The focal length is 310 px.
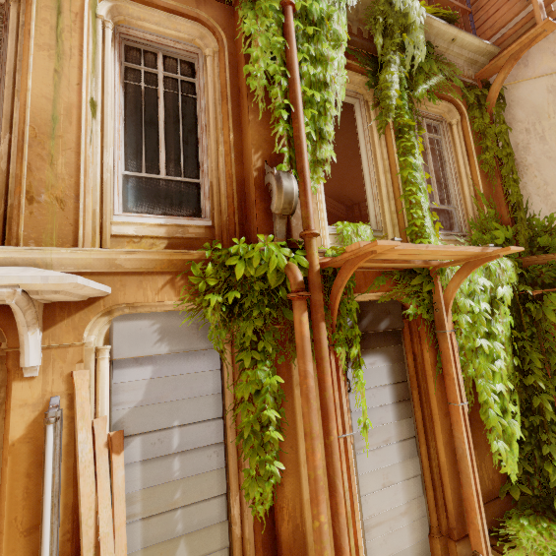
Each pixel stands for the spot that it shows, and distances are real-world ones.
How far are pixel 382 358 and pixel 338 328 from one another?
1.34 metres

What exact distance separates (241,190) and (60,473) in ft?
11.6

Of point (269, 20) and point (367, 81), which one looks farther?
point (367, 81)

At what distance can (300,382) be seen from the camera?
3.33m

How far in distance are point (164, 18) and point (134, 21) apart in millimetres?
405

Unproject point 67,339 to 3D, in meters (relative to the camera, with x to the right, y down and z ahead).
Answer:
(-2.06, 0.60, 3.14)

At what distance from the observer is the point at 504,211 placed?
6.27 meters

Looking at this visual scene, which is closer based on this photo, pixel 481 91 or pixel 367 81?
pixel 367 81

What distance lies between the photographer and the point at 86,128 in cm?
358

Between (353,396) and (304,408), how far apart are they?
1.59 metres

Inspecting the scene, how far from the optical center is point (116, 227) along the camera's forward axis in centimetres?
376

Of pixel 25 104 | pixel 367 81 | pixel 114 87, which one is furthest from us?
pixel 367 81

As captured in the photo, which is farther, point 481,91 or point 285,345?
point 481,91

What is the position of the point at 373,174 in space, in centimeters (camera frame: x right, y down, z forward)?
(172, -185, 558)

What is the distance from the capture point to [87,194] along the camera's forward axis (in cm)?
347

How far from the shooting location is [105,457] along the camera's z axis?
10.3 ft

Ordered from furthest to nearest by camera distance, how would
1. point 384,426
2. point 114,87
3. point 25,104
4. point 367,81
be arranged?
1. point 367,81
2. point 384,426
3. point 114,87
4. point 25,104

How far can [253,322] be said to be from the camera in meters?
3.70

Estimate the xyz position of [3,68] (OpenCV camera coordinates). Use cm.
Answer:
(-310, -238, 359)

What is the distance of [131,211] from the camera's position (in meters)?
4.04

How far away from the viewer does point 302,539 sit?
3.47 metres

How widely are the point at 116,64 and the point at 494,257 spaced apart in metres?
5.63

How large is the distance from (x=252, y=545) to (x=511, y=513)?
4.51m
